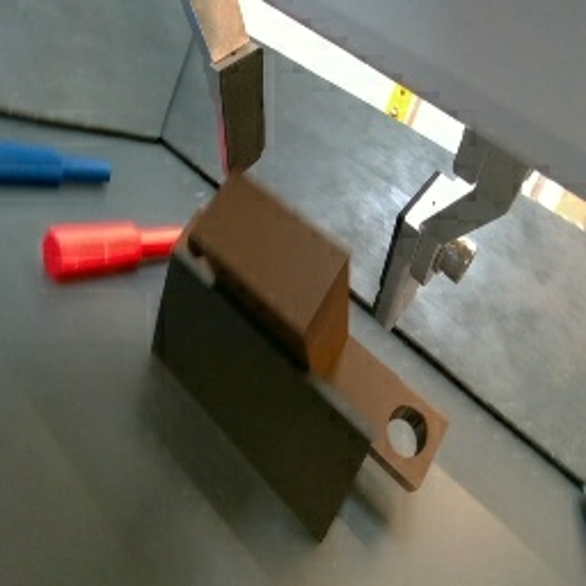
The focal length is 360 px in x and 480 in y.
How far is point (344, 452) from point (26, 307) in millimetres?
169

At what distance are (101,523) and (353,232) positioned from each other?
1.105 feet

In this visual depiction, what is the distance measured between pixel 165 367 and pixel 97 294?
0.06 m

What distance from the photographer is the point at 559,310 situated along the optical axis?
1.162ft

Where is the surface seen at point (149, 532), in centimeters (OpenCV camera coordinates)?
(-5.1, 6.6, 13.3)

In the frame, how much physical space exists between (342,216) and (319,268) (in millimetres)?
297

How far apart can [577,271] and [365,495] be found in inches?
12.93

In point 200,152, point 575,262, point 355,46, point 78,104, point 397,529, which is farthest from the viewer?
point 200,152

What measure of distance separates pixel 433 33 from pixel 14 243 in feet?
0.81

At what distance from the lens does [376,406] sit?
183mm

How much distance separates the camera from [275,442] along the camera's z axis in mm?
165

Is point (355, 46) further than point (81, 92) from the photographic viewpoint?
No

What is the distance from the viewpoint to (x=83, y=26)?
0.41 meters

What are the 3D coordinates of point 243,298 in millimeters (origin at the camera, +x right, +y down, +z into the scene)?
(-18, 1, 155)

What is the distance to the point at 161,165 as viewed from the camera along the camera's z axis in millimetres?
433

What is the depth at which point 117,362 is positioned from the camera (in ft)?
0.61

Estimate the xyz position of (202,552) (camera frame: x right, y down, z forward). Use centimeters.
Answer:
(-3.2, 7.4, 13.6)

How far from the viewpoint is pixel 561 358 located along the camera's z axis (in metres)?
0.34

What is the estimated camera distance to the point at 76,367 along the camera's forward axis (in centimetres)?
17.2

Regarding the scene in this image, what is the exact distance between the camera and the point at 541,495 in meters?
0.27

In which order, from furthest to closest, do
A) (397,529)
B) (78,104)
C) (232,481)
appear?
1. (78,104)
2. (397,529)
3. (232,481)

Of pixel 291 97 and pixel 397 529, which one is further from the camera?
pixel 291 97
